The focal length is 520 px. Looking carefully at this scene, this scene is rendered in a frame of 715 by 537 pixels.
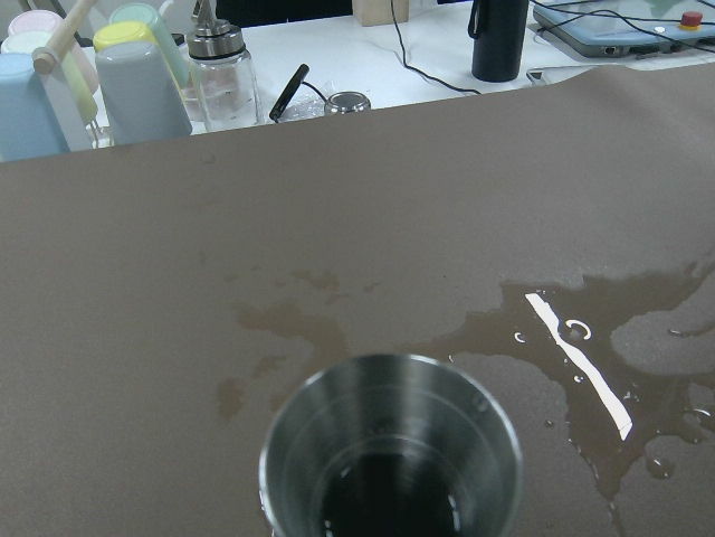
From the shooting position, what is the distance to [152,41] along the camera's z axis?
20.28 inches

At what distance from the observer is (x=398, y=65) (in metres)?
0.850

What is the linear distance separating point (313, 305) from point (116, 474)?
0.124 meters

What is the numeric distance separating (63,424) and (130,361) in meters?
0.041

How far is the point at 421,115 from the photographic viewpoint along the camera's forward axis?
463 mm

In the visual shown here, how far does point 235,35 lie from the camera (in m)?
0.473

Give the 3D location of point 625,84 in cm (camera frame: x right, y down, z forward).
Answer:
(24.7, -17.3, 47.9)

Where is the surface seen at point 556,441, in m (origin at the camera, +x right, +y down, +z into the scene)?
(0.085, 0.072, 0.222)

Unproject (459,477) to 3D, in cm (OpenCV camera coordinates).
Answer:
(3.7, 7.5, 18.9)

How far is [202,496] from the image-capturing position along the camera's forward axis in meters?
0.211

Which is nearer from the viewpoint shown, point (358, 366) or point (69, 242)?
point (358, 366)

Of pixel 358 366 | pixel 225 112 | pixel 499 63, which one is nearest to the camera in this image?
pixel 358 366

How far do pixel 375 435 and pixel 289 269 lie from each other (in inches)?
5.58

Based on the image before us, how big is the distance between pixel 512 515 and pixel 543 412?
0.080m

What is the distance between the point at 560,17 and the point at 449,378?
3.010 ft

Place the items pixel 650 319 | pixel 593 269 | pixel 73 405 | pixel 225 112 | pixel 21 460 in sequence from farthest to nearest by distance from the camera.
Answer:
pixel 225 112
pixel 593 269
pixel 650 319
pixel 73 405
pixel 21 460

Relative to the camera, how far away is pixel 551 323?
0.891 feet

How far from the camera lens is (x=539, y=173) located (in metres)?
0.382

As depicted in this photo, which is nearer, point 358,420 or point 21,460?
point 358,420

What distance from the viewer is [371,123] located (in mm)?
457

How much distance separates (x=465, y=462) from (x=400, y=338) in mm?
91

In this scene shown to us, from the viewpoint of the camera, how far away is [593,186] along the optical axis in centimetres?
36.6

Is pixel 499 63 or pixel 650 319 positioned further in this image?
pixel 499 63
